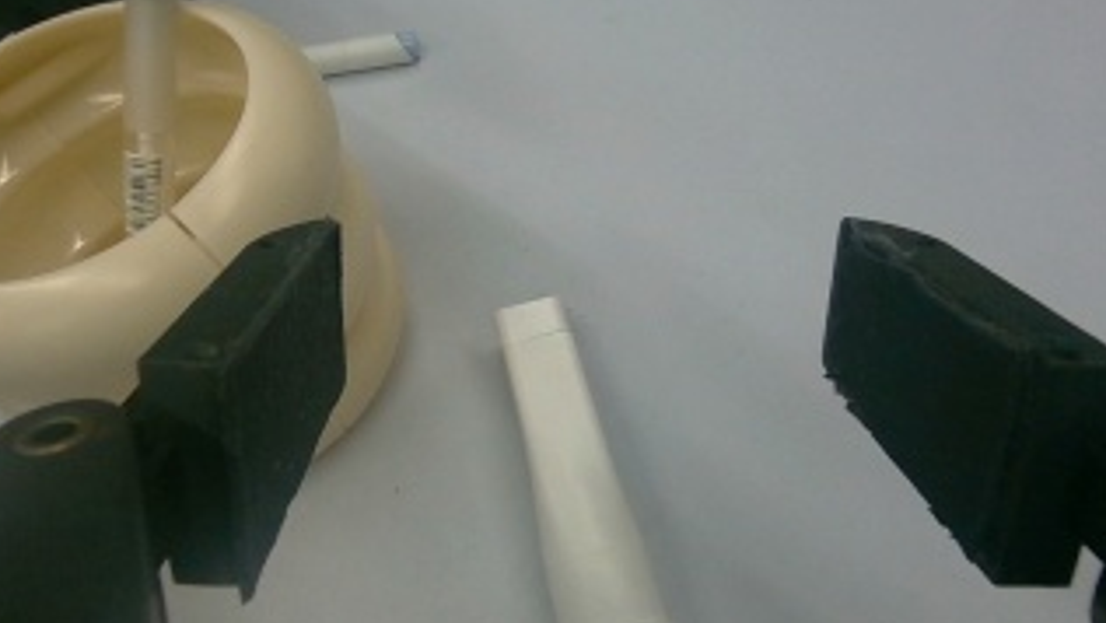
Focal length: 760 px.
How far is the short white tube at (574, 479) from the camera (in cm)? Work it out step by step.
Physical size: about 2.1 cm
Opposite edges: (532, 494), (615, 465)
Size in pixels = sqrt((615 - 532)^2 + (494 - 465)^2) = 88 px
Distance from the camera = focal length * physical size / size in pixels = 760 * 2.1 / 88 = 18.1 cm
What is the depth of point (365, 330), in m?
0.20
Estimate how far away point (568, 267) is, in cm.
23.9
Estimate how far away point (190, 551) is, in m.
0.07
